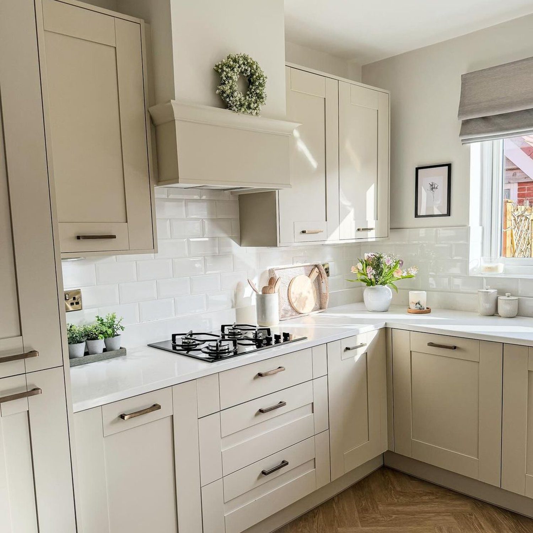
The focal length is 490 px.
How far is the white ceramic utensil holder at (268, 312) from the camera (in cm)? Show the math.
Endpoints: (267, 293), (267, 327)
Actual size ≈ 18.8 cm
Size in the image = 327 - 293 = 34 px
Depth = focal length × actual size / size in the image = 490 × 18.8 / 34 = 270.9 cm
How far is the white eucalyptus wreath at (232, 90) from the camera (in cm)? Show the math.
Endpoints: (240, 53), (240, 113)
Actual size ≈ 26.4 cm
Size in the image = 113 - 53 = 60 px
Depth = focal length × actual size / size in the image = 490 × 26.4 / 60 = 215.6 cm
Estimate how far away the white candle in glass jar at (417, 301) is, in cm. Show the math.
Endpoints: (417, 290), (417, 310)
Actual size ≈ 12.3 cm
Size in the image = 310 - 290 = 20 px
Depth = focal length × actual size / size in the image = 490 × 12.3 / 20 = 301.4 cm
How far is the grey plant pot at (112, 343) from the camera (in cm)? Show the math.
Endpoints: (104, 342), (121, 342)
Actual size ≈ 7.4 cm
Size in the image = 121 - 104 = 17 px
Depth = focal length × actual size / size in the image = 490 × 7.4 / 17 = 213.3 cm
